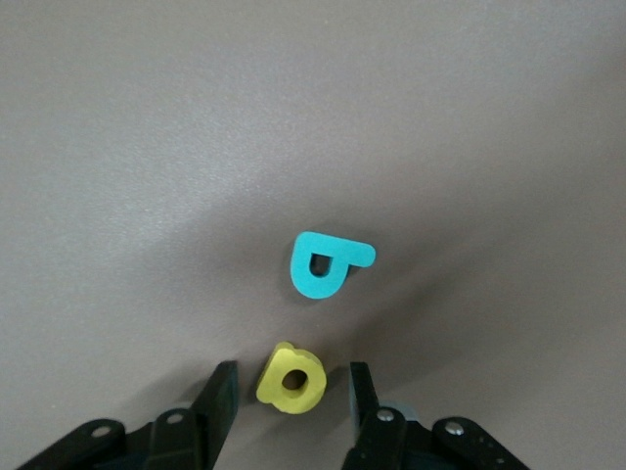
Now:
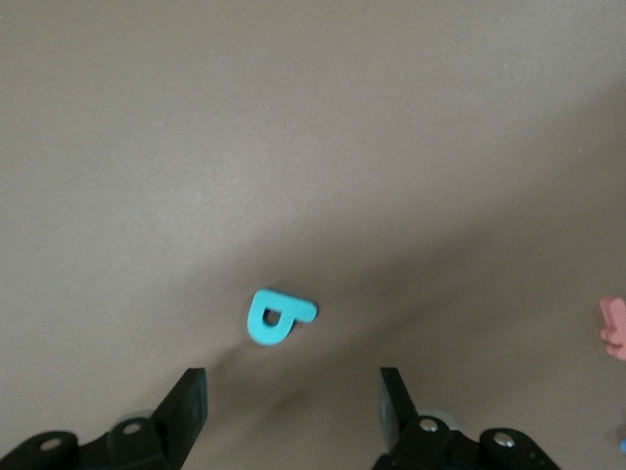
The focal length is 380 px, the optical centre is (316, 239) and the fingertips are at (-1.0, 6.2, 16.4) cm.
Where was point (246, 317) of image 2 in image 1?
[289, 267]
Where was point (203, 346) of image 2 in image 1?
[238, 308]
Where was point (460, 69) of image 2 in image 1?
out of view
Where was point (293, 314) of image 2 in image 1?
[347, 259]
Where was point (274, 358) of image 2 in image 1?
[326, 315]
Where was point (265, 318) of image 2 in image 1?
[313, 266]
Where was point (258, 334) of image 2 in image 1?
[305, 286]
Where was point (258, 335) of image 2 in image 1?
[305, 287]
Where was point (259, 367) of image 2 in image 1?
[309, 327]
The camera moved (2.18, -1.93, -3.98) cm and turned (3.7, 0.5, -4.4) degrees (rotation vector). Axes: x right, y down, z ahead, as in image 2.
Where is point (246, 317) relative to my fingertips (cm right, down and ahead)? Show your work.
Match in image 1: (289, 267)
Lens distortion: small
Corrected for the turn = (289, 267) rotated by (-3.7, -0.5, 4.4) degrees = (282, 290)
Parallax in x = 282 - 246 = 36 px
Pixels from centre = 282 - 316 = -34 px
Depth = (focal length · move right - pixels from centre · move ahead) / parallax = (380 · 2.18 - (-34) · (-3.98)) / 36 = (828.4 - 135.32) / 36 = 693.08 / 36 = 19.3 cm
Right of the camera = (x - centre x) · depth / focal length = (246 - 316) · 19.3 / 380 = -3.6 cm
Down from the camera = (y - centre y) · depth / focal length = (317 - 239) · 19.3 / 380 = 4.0 cm
From the fingertips = (right, down, depth) - fingertips = (-3.6, 4.0, 19.3) - (-1.0, 6.2, 16.4) = (-2.6, -2.2, 2.9) cm
If I closed now, would that point be between the fingertips? no
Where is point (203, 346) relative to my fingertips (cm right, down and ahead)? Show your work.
Match in image 1: (238, 308)
Lens distortion: small
Corrected for the turn = (238, 308) rotated by (-3.7, -0.5, 4.4) degrees = (227, 327)
Parallax in x = 227 - 203 = 24 px
Pixels from centre = 227 - 316 = -89 px
Depth = (focal length · move right - pixels from centre · move ahead) / parallax = (380 · 2.18 - (-89) · (-3.98)) / 24 = (828.4 - 354.22) / 24 = 474.18 / 24 = 19.8 cm
Right of the camera = (x - centre x) · depth / focal length = (203 - 316) · 19.8 / 380 = -5.9 cm
Down from the camera = (y - centre y) · depth / focal length = (346 - 239) · 19.8 / 380 = 5.6 cm
From the fingertips = (right, down, depth) - fingertips = (-5.9, 5.6, 19.8) - (-1.0, 6.2, 16.4) = (-4.9, -0.6, 3.4) cm
If I closed now, would that point be between the fingertips? no
